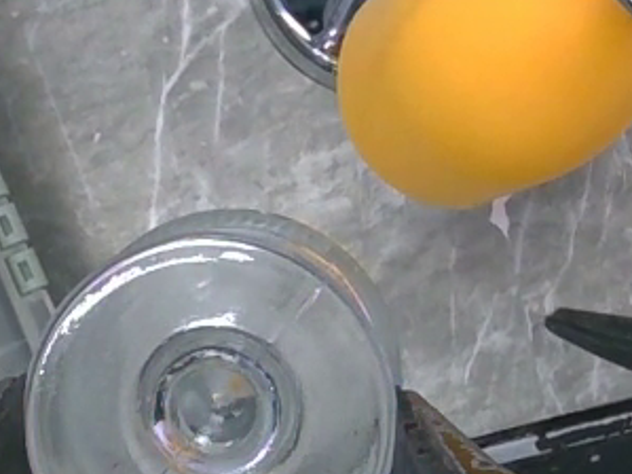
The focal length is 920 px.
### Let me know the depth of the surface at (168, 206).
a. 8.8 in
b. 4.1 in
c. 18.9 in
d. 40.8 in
c.

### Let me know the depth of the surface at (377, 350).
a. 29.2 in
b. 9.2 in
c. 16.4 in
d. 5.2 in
d.

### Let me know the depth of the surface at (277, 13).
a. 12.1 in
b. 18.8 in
b.

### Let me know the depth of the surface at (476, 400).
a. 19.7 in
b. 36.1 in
a.

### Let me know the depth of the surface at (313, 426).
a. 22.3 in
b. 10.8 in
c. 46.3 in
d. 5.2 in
d.

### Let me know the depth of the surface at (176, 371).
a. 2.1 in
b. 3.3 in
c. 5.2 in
c.

